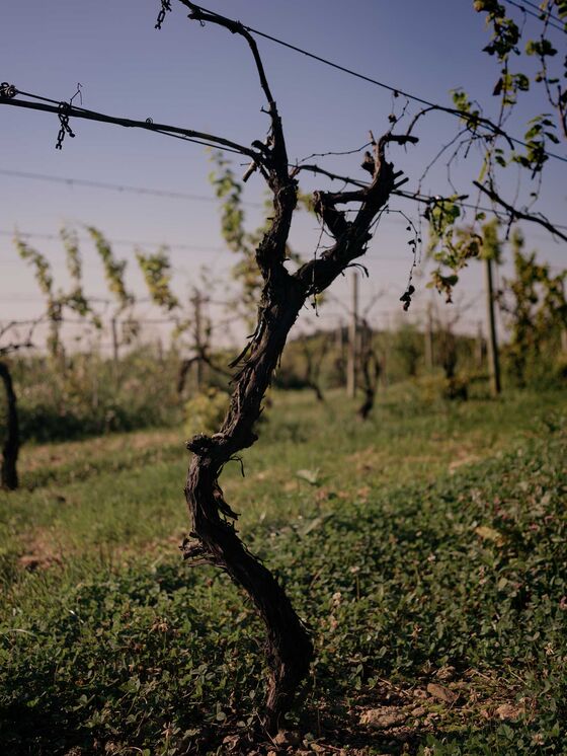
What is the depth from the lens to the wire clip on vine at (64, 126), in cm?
296.1
